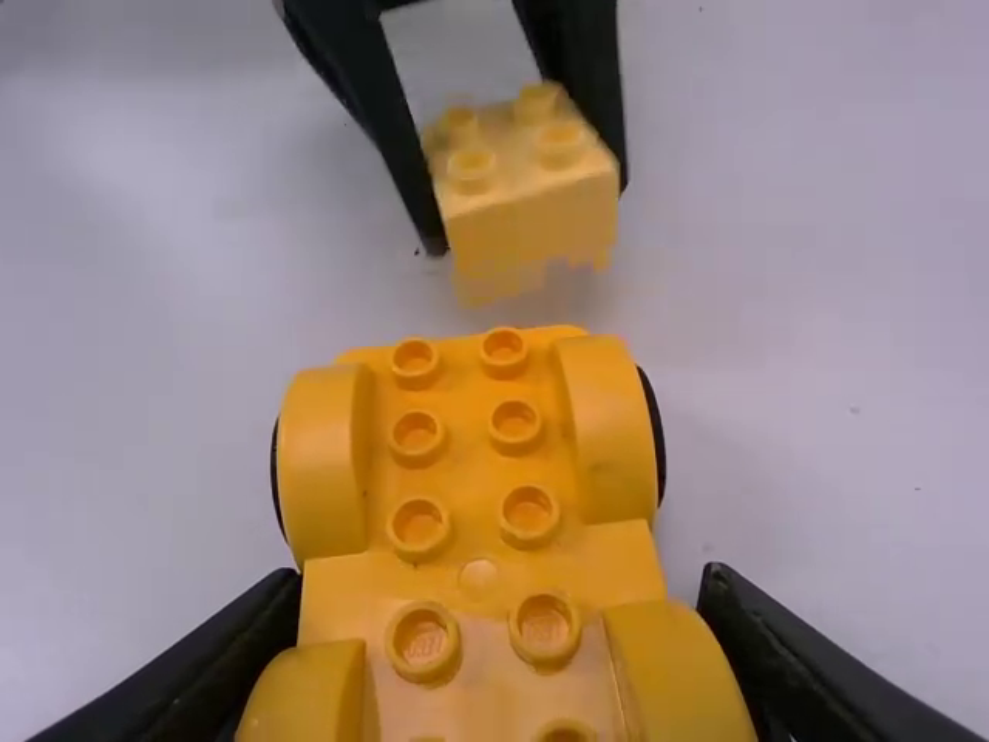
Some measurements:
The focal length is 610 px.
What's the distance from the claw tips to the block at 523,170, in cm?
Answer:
7.6 centimetres.
